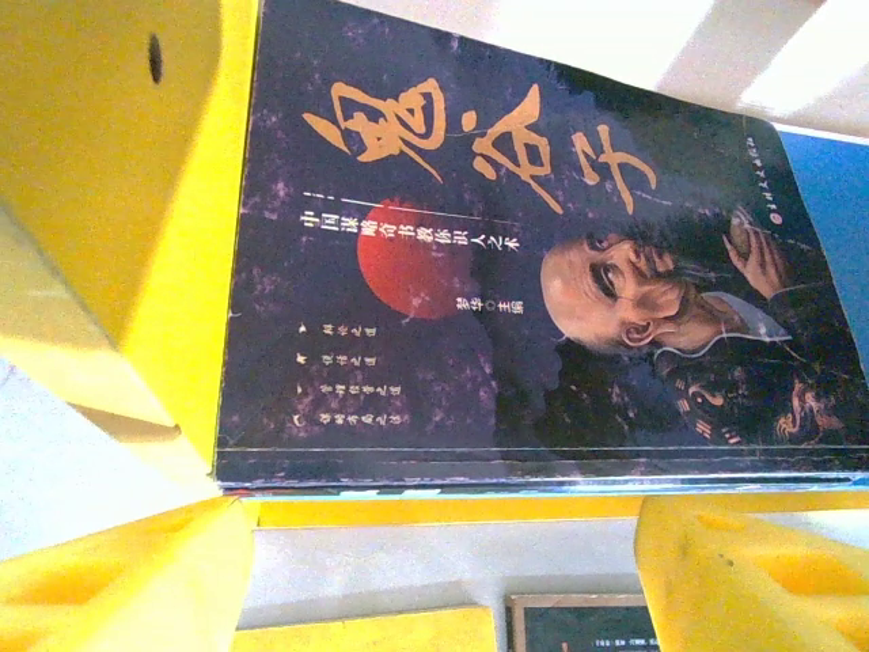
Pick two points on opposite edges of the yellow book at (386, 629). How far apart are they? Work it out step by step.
True size: about 12.0 cm
Opposite edges: (254, 629), (493, 629)
Size in pixels = 493 - 254 = 239 px
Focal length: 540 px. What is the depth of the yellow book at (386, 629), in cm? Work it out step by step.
Distance = focal length * true size / size in pixels = 540 * 12.0 / 239 = 27.1 cm
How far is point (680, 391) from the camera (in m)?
0.167
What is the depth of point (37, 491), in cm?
27.0
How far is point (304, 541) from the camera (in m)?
0.288
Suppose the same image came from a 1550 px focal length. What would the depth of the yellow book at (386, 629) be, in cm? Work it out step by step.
Distance = focal length * true size / size in pixels = 1550 * 12.0 / 239 = 77.8 cm
